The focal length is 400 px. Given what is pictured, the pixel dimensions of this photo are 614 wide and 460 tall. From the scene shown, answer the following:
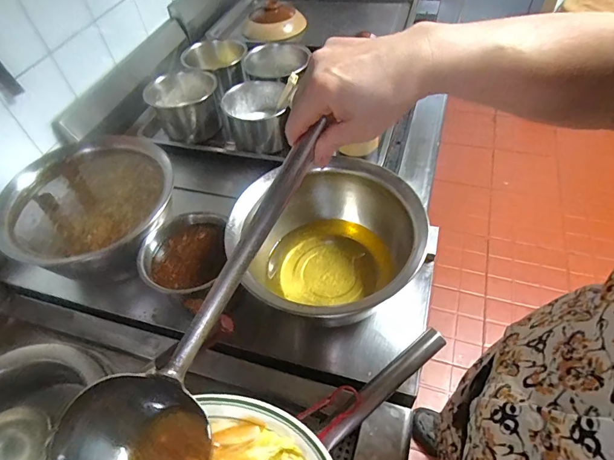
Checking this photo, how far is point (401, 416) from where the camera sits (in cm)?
56.3

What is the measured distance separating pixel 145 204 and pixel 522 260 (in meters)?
1.468

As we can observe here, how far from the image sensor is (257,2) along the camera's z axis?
4.579 feet

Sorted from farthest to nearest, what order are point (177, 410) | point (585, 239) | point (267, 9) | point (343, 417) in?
point (585, 239)
point (267, 9)
point (343, 417)
point (177, 410)

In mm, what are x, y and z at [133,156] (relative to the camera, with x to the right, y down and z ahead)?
(-328, -140, 746)

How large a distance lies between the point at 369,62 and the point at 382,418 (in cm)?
47.5

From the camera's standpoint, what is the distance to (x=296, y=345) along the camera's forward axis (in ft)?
2.230

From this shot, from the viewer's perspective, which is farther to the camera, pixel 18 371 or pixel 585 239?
pixel 585 239

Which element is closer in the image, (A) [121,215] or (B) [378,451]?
(B) [378,451]

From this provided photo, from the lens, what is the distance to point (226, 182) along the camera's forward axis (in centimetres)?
89.6

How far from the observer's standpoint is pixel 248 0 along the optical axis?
1.419 m

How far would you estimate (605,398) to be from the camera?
23.3cm

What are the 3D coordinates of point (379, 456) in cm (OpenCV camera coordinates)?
(9.8, 30.7, 53.5)

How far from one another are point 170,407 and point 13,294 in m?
0.546

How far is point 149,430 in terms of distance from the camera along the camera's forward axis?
37.7cm

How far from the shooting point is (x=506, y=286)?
4.984ft

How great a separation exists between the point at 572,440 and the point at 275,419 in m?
0.258

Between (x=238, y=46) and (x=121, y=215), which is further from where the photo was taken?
(x=238, y=46)

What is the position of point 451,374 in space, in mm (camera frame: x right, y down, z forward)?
(481, 483, 1320)

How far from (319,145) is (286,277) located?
35.9 cm

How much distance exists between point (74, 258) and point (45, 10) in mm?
876

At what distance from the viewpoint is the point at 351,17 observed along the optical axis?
1.318 m

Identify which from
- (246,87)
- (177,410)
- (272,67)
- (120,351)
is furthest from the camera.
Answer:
(272,67)
